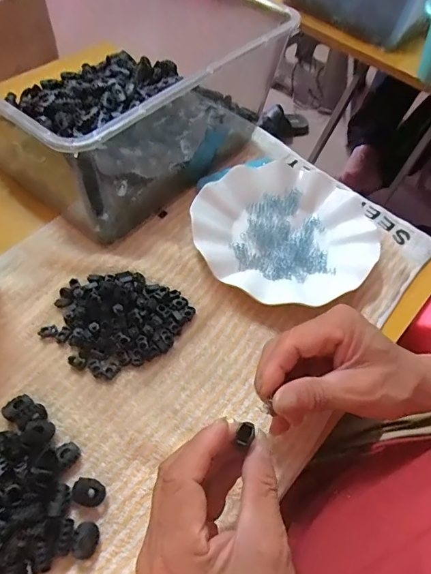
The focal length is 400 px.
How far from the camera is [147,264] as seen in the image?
1.303 feet

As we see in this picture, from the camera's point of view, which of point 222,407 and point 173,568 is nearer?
point 173,568

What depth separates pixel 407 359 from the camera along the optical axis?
28.0cm

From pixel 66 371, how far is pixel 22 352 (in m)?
0.043

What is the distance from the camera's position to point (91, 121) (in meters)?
0.417

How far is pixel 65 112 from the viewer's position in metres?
0.420

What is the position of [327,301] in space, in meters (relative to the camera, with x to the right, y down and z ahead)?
(0.104, 0.014, 0.374)

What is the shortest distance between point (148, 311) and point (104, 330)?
4.1 cm

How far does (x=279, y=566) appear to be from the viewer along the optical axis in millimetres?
210

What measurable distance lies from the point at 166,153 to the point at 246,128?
0.151 meters

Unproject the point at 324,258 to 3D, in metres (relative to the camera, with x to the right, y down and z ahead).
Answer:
(0.111, -0.029, 0.410)

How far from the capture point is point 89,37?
140.1 centimetres

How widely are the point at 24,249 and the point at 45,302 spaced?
0.217ft

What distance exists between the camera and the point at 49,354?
13.60 inches

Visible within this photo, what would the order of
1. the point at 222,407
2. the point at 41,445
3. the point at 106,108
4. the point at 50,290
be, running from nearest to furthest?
the point at 41,445 → the point at 222,407 → the point at 50,290 → the point at 106,108

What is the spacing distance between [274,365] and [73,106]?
0.350 meters

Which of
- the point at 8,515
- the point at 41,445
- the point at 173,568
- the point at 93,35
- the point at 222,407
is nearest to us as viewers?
the point at 173,568

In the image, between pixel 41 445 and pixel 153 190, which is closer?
pixel 41 445

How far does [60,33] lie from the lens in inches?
55.07

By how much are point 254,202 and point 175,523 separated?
1.091 feet

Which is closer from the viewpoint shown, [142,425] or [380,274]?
[142,425]

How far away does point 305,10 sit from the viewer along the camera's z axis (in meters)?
0.749

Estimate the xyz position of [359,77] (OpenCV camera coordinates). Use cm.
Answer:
(37.1, -54.0, 103.9)
